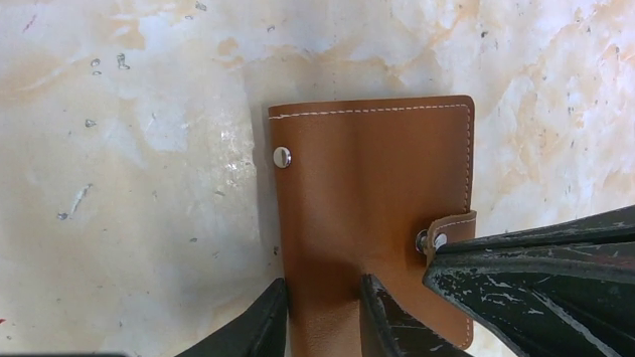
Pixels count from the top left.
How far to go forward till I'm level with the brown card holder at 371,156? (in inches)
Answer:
Roughly 1.3 inches.
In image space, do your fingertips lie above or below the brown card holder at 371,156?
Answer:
In the image, the fingertips are below the brown card holder at 371,156.
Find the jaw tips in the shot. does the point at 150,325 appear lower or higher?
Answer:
In the shot, the point at 150,325 appears lower than the jaw tips.
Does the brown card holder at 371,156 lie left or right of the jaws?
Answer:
Right, that's it.
